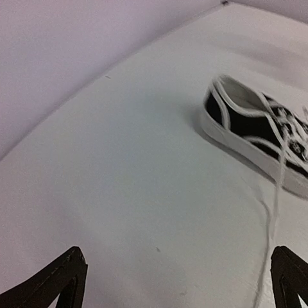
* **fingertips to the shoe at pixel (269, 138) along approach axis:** 0.167 m.
